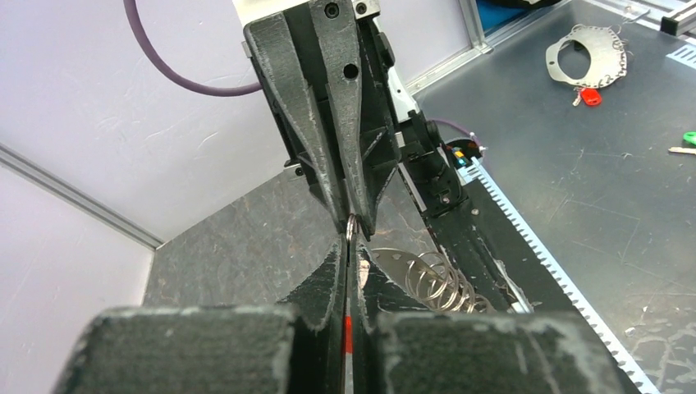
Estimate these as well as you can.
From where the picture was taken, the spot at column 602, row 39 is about 63.9 cm away.
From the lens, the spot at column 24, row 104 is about 71.2 cm away.
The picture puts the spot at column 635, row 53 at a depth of 60.2 cm.
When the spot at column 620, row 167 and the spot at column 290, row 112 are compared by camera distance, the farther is the spot at column 620, row 167.
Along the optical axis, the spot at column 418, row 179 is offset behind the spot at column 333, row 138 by 47.1 cm.
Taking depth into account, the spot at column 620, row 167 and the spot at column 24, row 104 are 107.8 cm apart.
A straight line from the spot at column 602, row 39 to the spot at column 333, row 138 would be 70.7 cm long.
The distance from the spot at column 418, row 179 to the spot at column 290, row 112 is 48.8 cm.
